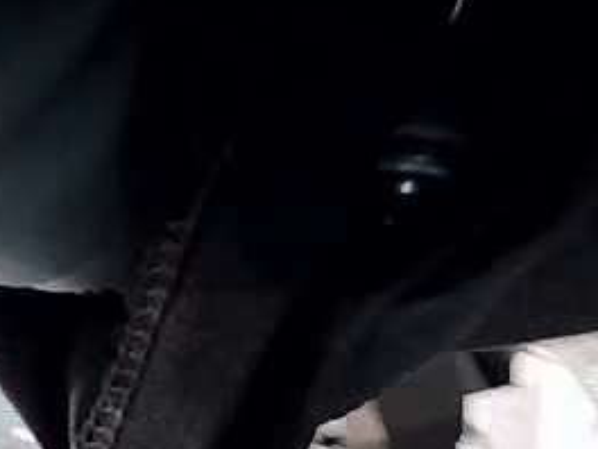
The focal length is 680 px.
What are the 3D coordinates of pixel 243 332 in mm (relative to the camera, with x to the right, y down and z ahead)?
(-6, 12, 75)

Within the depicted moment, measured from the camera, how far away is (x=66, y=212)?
0.243 feet

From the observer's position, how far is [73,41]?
6.4 cm

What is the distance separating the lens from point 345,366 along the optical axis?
8.0cm

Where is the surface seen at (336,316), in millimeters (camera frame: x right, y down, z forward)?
(4, 10, 77)

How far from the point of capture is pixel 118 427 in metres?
0.080

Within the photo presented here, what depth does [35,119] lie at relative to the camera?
6.7cm

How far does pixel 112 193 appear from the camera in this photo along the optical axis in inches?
2.99

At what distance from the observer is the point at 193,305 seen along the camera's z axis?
0.251 ft

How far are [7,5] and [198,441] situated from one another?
0.049m

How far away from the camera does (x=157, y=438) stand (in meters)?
0.078

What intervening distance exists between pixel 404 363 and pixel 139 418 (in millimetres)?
34

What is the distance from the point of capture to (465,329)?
89mm

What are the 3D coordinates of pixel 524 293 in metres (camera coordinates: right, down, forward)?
(0.028, 0.009, 0.091)
